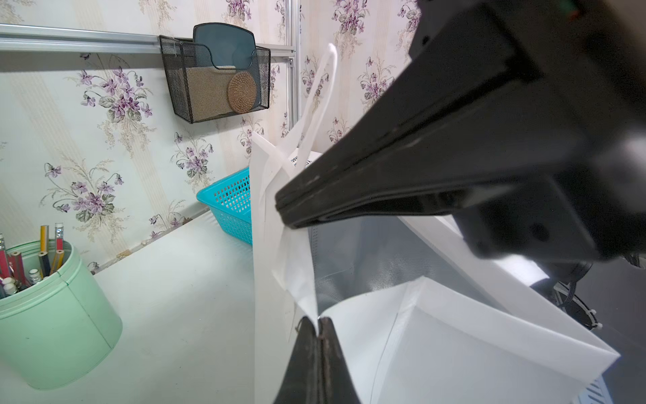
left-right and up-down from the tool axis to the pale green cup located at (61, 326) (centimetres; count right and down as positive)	[-31.7, 16.8]
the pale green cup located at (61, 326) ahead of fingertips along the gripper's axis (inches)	4.7
